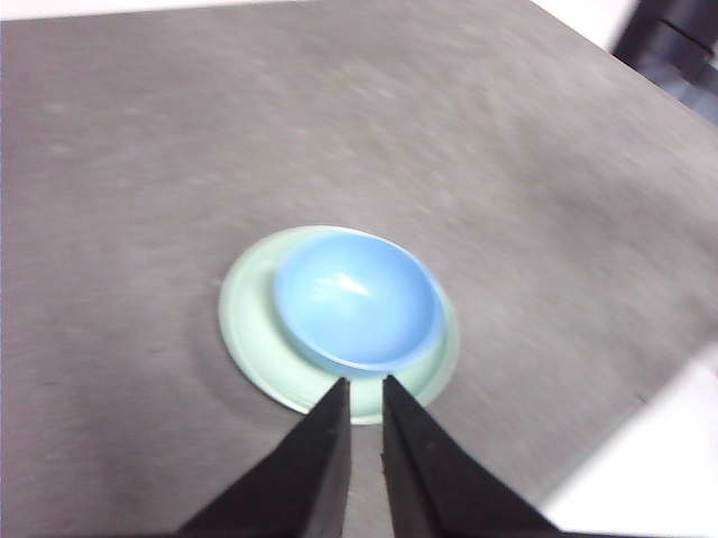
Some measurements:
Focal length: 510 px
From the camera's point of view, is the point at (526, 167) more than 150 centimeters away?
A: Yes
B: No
B
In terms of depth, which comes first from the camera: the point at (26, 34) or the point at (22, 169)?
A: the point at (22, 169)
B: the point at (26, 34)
A
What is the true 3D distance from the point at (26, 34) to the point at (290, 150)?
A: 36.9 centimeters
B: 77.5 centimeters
A
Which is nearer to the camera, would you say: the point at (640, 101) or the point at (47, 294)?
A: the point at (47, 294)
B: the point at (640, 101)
A
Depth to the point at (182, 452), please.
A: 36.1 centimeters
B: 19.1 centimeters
A
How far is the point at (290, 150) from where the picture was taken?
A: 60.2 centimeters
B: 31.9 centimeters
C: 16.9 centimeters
A
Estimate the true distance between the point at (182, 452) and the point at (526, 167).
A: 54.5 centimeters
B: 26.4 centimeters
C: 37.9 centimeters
A
